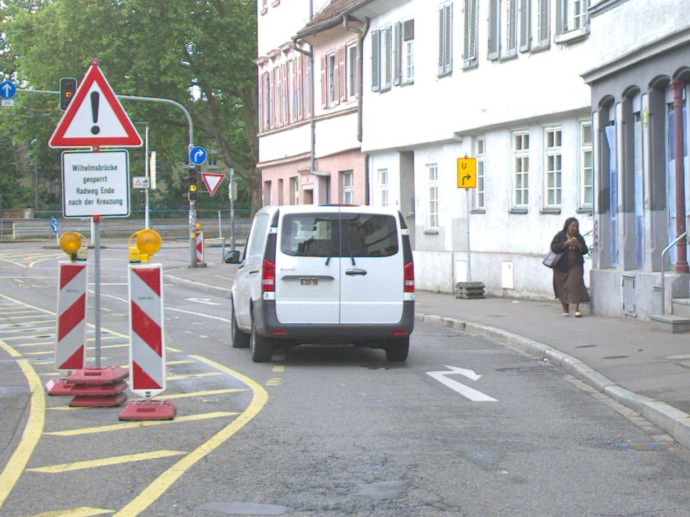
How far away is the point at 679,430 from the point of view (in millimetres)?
15229

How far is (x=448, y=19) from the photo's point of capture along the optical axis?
146 feet

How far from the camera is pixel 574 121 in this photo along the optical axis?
120ft

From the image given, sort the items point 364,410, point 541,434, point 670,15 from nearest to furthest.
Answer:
point 541,434 < point 364,410 < point 670,15

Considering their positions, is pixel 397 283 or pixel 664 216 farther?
pixel 664 216

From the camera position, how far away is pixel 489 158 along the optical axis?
4212cm

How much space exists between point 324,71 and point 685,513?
47.6 metres

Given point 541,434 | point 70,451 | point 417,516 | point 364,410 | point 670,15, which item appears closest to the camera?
point 417,516

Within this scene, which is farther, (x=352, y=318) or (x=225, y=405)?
(x=352, y=318)

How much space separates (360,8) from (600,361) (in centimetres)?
3190

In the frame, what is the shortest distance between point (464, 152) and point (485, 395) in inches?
993

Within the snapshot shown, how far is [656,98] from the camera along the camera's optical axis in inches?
1112

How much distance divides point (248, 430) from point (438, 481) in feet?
10.8

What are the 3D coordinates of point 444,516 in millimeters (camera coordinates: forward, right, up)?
(10679, 553, -1427)

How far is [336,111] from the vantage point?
2192 inches

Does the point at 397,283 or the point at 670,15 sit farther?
the point at 670,15

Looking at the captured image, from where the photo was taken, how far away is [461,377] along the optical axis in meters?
20.8

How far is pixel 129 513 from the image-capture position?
35.0 feet

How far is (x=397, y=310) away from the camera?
21752mm

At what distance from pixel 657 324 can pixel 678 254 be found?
3.74ft

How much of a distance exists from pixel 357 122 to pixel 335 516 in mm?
42564

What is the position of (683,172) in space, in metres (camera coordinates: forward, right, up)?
(26.81, 4.74, 1.20)

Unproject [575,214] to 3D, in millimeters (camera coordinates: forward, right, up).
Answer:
(36705, 4410, 841)
